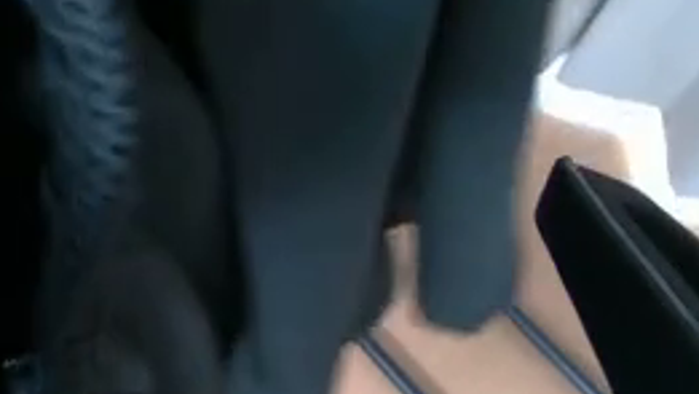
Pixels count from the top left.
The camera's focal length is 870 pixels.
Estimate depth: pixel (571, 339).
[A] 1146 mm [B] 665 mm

A

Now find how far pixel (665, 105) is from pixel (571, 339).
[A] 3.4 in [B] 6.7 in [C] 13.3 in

C

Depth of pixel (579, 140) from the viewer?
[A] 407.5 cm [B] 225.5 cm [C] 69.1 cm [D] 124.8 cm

D

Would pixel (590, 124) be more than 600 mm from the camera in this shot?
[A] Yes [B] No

A

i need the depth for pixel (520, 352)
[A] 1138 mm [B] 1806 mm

A

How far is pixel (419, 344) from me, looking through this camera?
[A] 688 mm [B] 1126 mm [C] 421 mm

B

